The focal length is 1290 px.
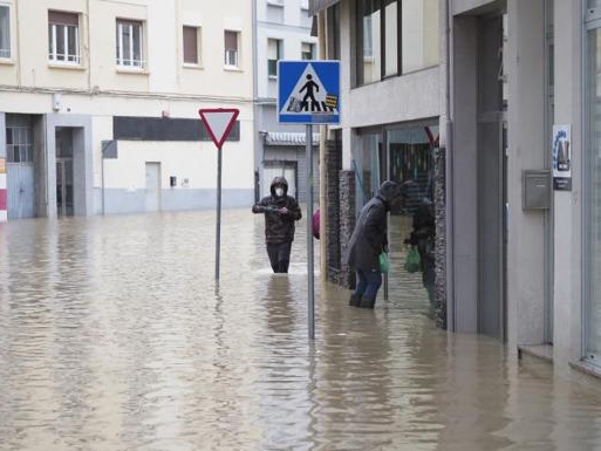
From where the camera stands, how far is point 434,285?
14.3 m

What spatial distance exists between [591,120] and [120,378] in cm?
423

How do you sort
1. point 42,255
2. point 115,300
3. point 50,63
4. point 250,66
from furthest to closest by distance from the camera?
1. point 250,66
2. point 50,63
3. point 42,255
4. point 115,300

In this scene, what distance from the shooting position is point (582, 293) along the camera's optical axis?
9.62 m

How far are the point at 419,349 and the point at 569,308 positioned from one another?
2.51 m

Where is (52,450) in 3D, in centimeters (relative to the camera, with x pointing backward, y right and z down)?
(-772, -149, 135)

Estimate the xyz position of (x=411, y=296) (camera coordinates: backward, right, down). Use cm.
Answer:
(-1523, 132, 85)

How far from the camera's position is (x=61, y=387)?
1001 centimetres

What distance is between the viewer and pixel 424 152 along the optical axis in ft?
47.9

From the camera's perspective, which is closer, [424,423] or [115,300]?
[424,423]

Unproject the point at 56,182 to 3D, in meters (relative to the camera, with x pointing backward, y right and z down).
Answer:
(-45.54, -8.60, -1.53)

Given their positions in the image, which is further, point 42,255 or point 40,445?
point 42,255

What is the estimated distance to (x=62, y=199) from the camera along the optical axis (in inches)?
1816

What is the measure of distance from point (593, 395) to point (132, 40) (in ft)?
131

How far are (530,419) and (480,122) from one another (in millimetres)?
5007

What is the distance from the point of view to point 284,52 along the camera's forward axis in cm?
5476

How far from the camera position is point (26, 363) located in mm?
11215

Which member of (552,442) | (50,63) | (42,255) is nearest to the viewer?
(552,442)

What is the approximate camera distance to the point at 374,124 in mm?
16459

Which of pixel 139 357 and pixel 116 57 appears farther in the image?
pixel 116 57

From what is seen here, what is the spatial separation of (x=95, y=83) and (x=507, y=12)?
3586cm

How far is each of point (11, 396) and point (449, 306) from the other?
5.13 meters

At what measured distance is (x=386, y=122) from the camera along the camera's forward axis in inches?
621
